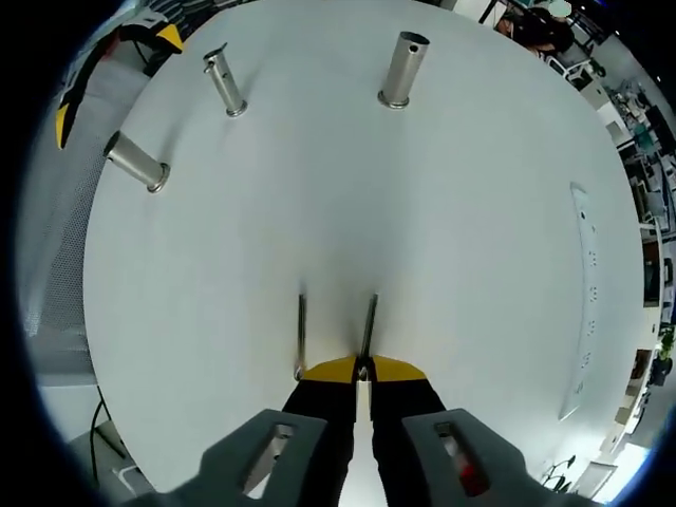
the spare cotter pin at x=301, y=337 distance from lens	0.12 meters
pixel x=420, y=184 z distance from camera	0.14 meters
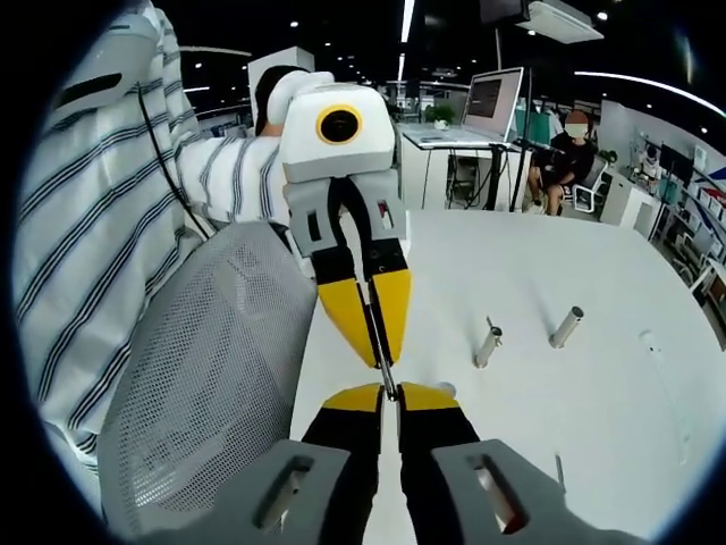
pixel x=487, y=396 distance from lens	0.22 meters
pixel x=224, y=304 z distance from camera	0.23 meters
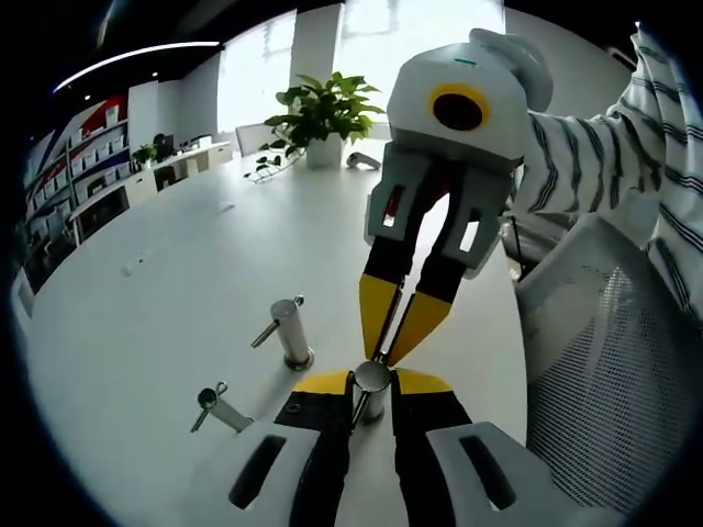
the metal pins at x=290, y=331 distance from lens	0.15 meters
pixel x=360, y=389 z distance from camera	0.11 meters
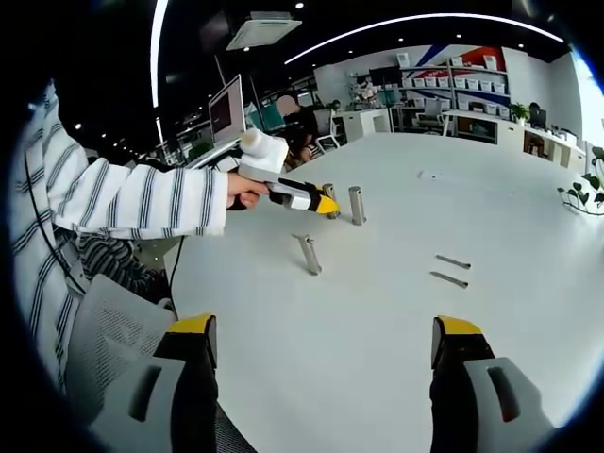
pixel x=404, y=108 distance from lens	4.08 meters
pixel x=478, y=276 z distance from camera	0.18 meters
